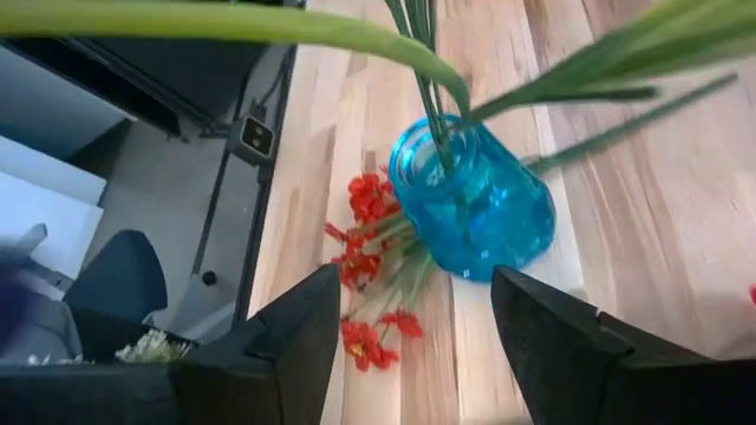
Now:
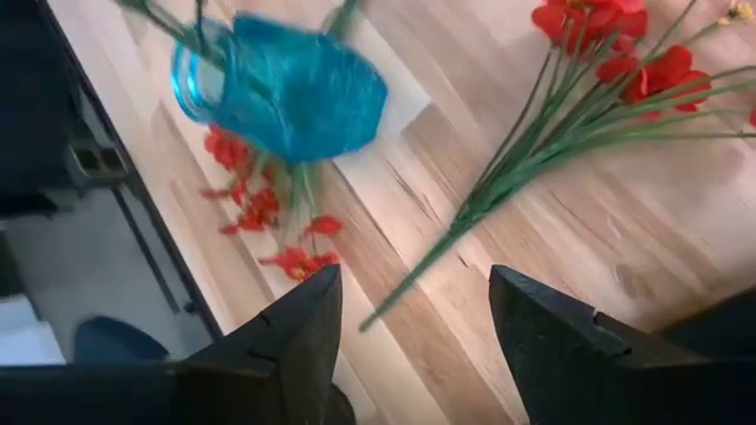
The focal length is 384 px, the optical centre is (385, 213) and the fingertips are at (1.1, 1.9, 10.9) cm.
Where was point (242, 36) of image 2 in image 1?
[486, 153]
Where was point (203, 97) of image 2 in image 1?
[412, 171]
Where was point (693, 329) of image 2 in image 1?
out of view
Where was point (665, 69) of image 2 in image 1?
out of view
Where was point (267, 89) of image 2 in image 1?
[464, 204]
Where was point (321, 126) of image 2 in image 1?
[486, 256]
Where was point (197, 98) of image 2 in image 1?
[406, 170]
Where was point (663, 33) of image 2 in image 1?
out of view
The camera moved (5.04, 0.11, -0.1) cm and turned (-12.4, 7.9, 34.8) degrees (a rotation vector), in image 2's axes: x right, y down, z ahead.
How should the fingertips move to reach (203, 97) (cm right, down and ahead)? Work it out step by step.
Same point in image 1: (412, 171)
Lens distortion: small
Without the rotation = (412, 171) rotated by (12.4, -7.9, -34.8) degrees = (306, 96)
Shift in x = 306 − 203 = 103 px
Pixels from centre = 306 − 385 = -79 px
Depth = (focal length × move right − pixels from centre × move ahead) / shift = (384 × 5.04 − (-79) × (-0.1)) / 103 = (1935.36 − 7.9) / 103 = 1927.46 / 103 = 18.7 cm
Right of the camera = (x − centre x) × depth / focal length = (203 − 385) × 18.7 / 384 = -8.9 cm
Down from the camera = (y − centre y) × depth / focal length = (97 − 213) × 18.7 / 384 = -5.6 cm
Offset = (right, down, depth) − fingertips = (-8.9, -5.6, 18.7) − (1.1, 1.9, 10.9) = (-10.0, -7.5, 7.8) cm
Is that point where the fingertips would close? no
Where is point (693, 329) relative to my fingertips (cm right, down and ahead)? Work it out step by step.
Same point in image 1: out of view, so can't triangulate
Estimated depth ≈ 18.3 cm
Right of the camera ≈ 14.9 cm
Down from the camera ≈ 5.7 cm
Offset = (right, down, depth) − fingertips = (14.9, 5.7, 18.3) − (1.1, 1.9, 10.9) = (13.8, 3.8, 7.4) cm
Is that point where the fingertips would close? no
